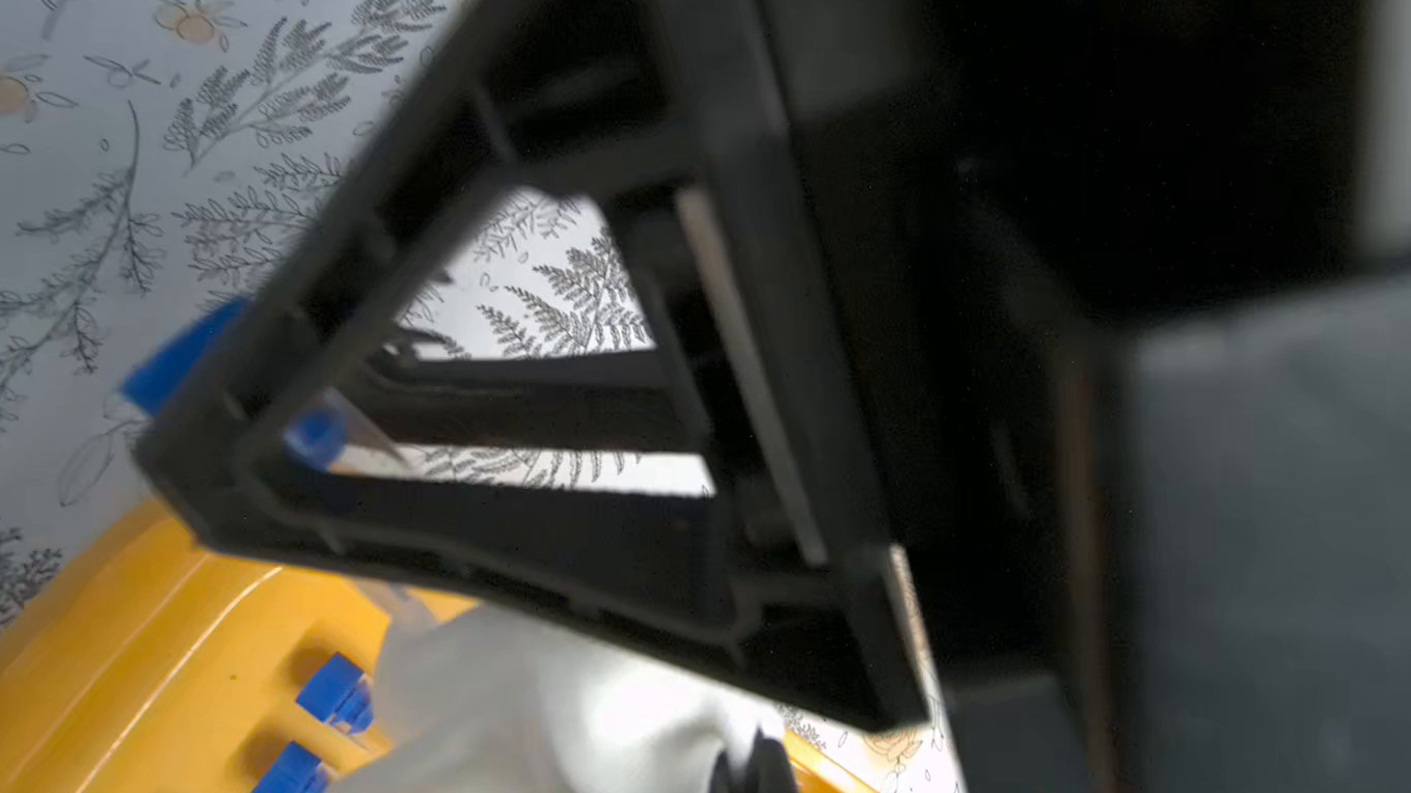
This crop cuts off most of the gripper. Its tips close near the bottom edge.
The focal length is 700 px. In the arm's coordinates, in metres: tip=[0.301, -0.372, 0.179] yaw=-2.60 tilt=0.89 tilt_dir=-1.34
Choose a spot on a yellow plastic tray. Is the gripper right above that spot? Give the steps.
Yellow plastic tray: pixel (109, 733)
Where the gripper would land: (569, 703)
Gap right in the image: about -0.119 m
Gap up in the image: about -0.003 m
Image right, in the arm's axes = (cos(yaw), sin(yaw)) = (cos(-2.60), sin(-2.60)) = (-0.857, -0.516)
Image up, in the arm's axes = (-sin(yaw), cos(yaw)) = (0.516, -0.857)
Move = gap right * image right + gap up * image up = -0.119 * (-0.857, -0.516) + (-0.003) * (0.516, -0.857) = (0.100, 0.064) m
Goal = tip + move = (0.301, -0.372) + (0.100, 0.064) = (0.401, -0.308) m
Length of the move = sqrt(0.100^2 + 0.064^2) = 0.119 m
Lined up (within 0.02 m)? 0.119 >= 0.02, so no
